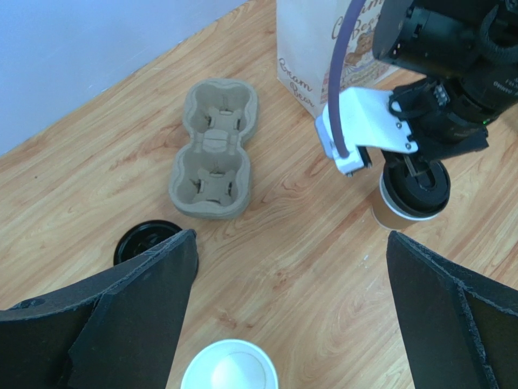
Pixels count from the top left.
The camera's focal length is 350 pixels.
Would moving the gripper rightward in the image take it from the paper cup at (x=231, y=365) toward the black lid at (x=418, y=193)?
Yes
Would a gripper starting at the left edge of the image have more or less risk of hitting the black lid than one at the right edge?
Less
Sweeping upward from the bottom border of the picture, would the paper cup be reached after the black lid?
No
Reading the image from its top edge downward, does the black lid come before the paper cup?
Yes
